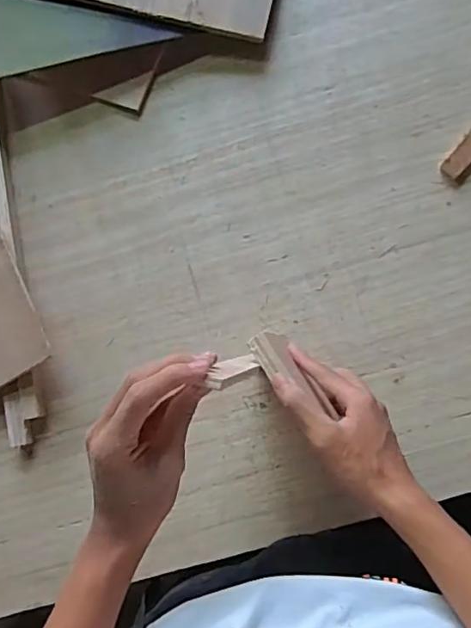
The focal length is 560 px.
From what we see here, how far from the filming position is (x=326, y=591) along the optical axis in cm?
40.4

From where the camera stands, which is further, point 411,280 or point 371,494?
point 411,280

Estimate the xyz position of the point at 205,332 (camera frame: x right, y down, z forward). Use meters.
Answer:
(-0.031, 0.021, 0.583)

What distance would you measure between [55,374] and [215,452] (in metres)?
0.184

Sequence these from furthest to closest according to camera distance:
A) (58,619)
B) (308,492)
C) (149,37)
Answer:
(149,37), (308,492), (58,619)

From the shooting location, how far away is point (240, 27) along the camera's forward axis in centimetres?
60.2

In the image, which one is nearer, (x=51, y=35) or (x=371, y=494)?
(x=371, y=494)

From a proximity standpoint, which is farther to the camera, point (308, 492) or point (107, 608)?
point (308, 492)

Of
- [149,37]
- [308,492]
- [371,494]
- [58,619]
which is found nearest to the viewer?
[58,619]

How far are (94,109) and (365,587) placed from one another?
54.1 centimetres

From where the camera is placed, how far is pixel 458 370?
21.80 inches

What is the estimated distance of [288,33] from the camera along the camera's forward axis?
2.011 feet

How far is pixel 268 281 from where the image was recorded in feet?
1.912

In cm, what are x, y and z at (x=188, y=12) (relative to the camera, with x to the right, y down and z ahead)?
(-4.9, -31.4, 60.2)

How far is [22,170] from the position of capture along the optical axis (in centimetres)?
61.6

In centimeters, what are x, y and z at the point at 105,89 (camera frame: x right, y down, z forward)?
(-14.2, -24.4, 62.3)

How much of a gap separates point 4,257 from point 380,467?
1.387ft

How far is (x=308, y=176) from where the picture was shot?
59.0cm

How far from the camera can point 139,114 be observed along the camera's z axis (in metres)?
0.617

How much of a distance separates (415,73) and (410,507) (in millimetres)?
443

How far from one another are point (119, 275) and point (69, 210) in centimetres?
9.2

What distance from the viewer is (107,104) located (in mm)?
622

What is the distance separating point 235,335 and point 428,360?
0.196m
